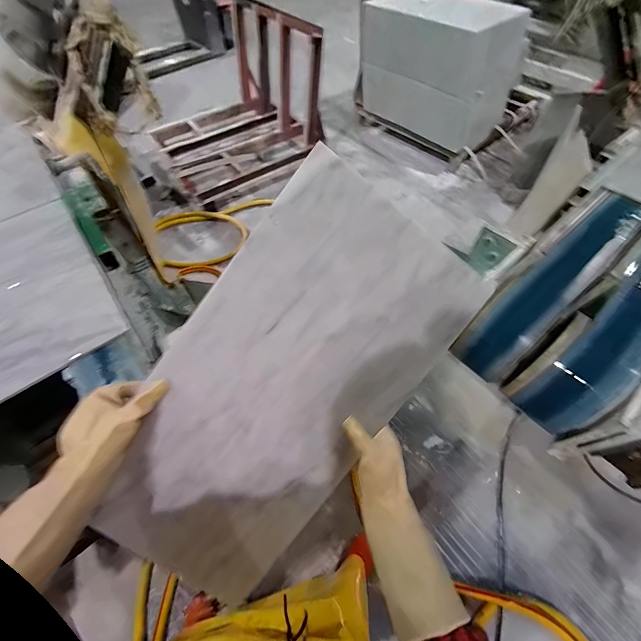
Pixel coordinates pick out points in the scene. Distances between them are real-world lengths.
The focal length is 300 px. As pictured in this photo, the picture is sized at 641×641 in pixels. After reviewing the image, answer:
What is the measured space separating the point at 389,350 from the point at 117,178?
1.408 m

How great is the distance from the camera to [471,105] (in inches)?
70.66

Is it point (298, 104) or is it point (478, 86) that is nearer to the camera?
point (478, 86)

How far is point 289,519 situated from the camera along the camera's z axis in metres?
0.446

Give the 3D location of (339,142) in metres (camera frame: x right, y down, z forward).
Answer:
(0.151, -1.378, 2.363)

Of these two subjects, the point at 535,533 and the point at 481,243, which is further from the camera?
the point at 535,533

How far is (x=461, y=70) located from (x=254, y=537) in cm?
237.3

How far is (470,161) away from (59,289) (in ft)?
7.625

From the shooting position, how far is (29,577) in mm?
295

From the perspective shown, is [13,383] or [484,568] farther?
[484,568]

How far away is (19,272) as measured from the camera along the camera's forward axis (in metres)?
0.727

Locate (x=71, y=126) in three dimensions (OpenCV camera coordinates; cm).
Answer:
(-83.7, -65.3, 102.5)

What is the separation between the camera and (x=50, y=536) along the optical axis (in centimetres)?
30.9

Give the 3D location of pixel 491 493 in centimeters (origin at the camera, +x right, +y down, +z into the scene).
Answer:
(63.0, 63.5, 112.0)

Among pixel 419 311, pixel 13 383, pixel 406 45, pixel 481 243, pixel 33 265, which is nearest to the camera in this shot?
pixel 419 311

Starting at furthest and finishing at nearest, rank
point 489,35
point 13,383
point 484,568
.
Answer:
1. point 489,35
2. point 484,568
3. point 13,383

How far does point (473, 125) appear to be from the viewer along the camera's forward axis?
1.880m

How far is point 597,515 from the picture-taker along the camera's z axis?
101.9 cm

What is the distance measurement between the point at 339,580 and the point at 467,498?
1.944ft

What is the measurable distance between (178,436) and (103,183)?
1.121m

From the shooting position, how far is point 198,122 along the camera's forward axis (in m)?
2.080

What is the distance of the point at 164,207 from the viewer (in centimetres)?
184.6

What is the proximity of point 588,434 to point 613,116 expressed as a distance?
5.324ft
